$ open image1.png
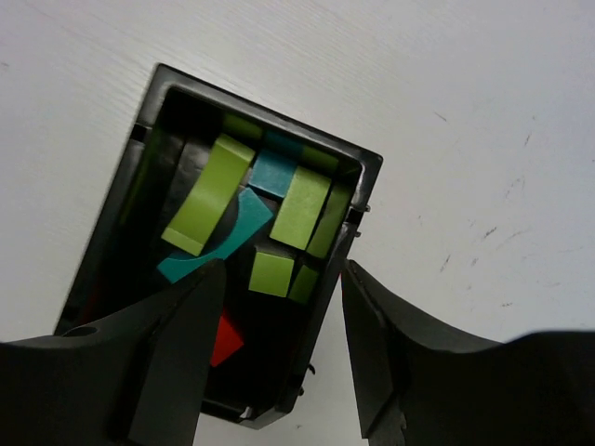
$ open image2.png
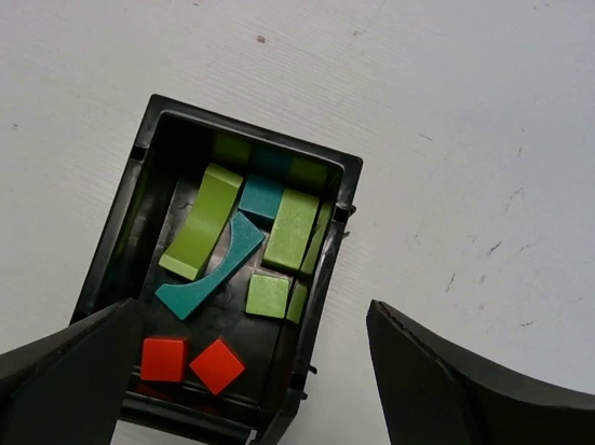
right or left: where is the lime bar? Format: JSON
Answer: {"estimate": "left"}
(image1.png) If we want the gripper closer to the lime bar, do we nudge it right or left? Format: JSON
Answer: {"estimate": "left"}
